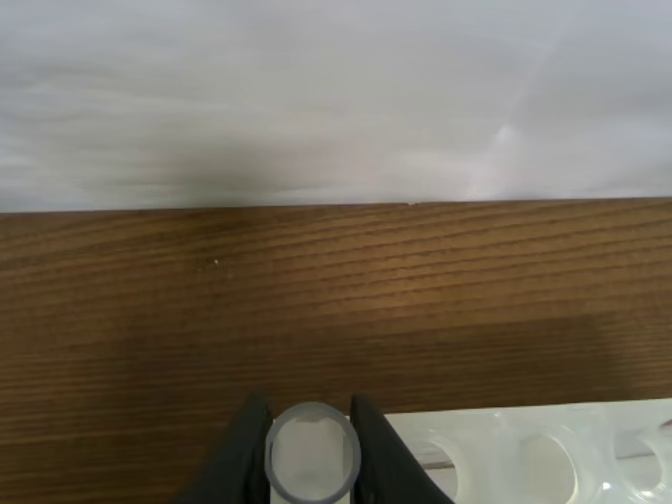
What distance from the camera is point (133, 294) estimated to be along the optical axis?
0.755 ft

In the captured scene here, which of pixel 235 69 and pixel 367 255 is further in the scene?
pixel 367 255

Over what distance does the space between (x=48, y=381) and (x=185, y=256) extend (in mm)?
88

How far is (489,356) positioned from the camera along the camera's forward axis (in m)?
0.230

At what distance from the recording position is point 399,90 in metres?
0.213

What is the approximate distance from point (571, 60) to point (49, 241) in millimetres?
280

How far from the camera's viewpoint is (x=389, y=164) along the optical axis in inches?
9.96

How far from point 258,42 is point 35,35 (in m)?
0.087

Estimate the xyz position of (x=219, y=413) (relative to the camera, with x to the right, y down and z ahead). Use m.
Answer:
(-0.053, 0.073, 0.202)

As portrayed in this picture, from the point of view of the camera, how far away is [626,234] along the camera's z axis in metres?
0.283

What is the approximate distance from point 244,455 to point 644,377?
235mm

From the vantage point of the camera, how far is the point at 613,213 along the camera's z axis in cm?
29.2

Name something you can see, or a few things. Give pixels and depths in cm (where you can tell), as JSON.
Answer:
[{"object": "white wall", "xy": [318, 97], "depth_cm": 21.2}, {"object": "test tube", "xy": [314, 455]}]

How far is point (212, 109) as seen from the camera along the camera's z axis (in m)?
0.210

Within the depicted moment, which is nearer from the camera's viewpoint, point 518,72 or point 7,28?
point 7,28

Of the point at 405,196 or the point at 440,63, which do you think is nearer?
the point at 440,63

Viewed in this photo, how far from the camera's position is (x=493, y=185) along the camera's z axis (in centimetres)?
27.7

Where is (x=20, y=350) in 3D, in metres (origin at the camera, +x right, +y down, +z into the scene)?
(-0.152, 0.048, 0.208)
